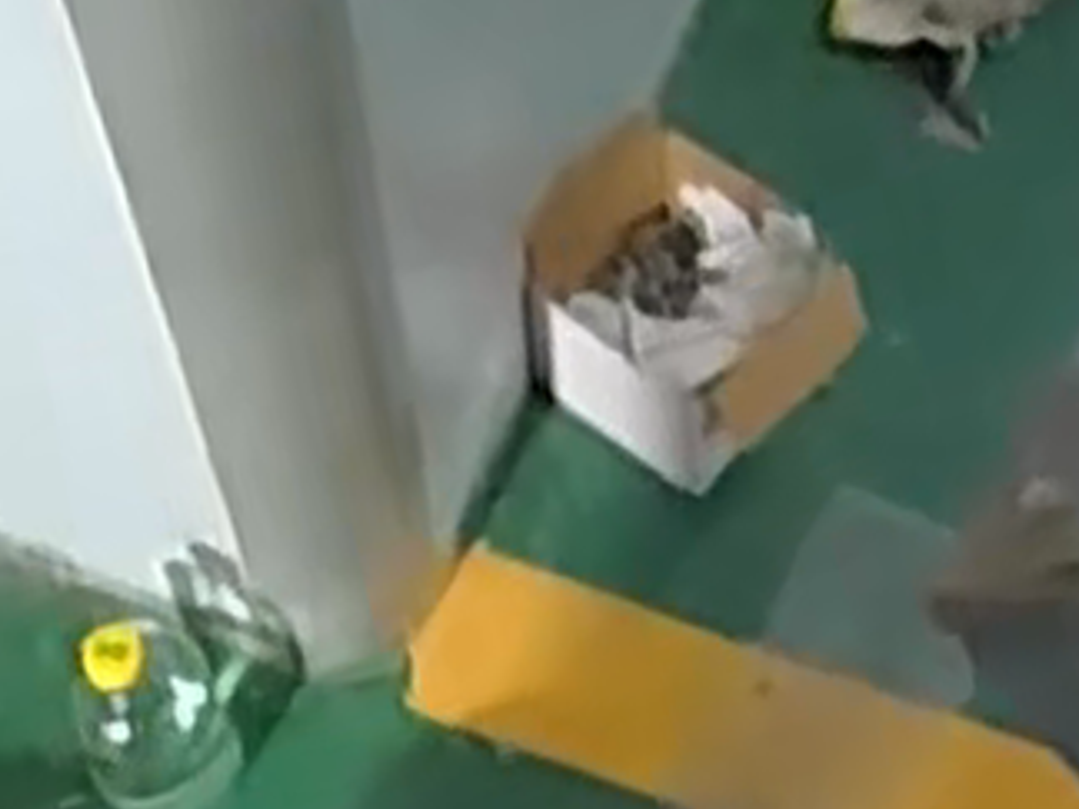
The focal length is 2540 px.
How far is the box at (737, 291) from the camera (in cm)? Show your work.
Edges: (547, 187), (812, 396)
Actual size ≈ 19.5 cm
Size in pixels = √((812 - 547)² + (396 - 187)²) = 337 px
Depth = focal length · actual size / size in pixels = 2540 · 19.5 / 337 = 147.0 cm
